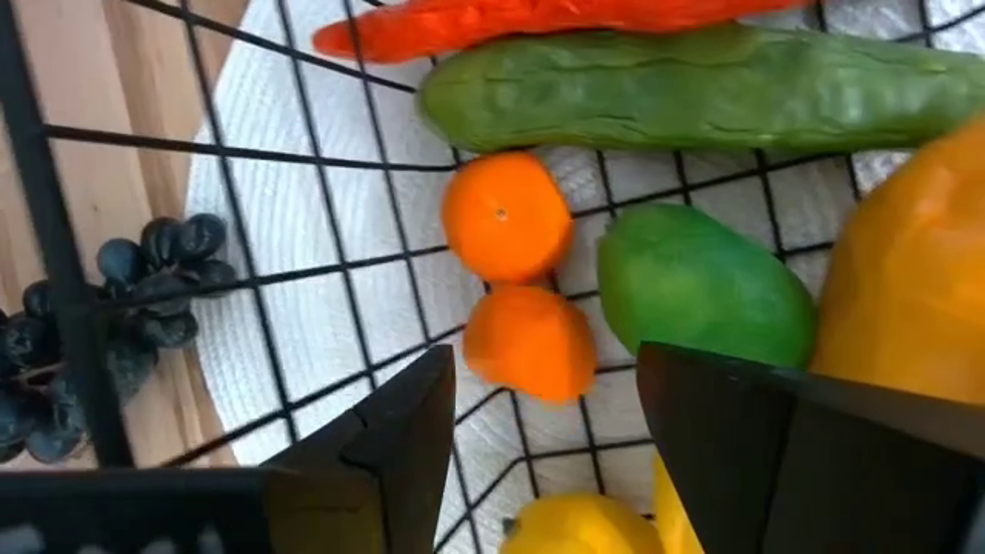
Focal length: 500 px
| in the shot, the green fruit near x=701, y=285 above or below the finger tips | Above |
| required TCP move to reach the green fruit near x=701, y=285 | 4.1 cm to the right, 0.8 cm up and 2.6 cm forward |
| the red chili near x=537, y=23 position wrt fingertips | 0.1 cm to the left, 7.3 cm up and 5.2 cm forward |
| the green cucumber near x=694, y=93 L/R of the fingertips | Right |
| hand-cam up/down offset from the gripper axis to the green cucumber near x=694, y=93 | 5.5 cm up |
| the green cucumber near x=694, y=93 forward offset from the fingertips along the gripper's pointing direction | 4.6 cm |
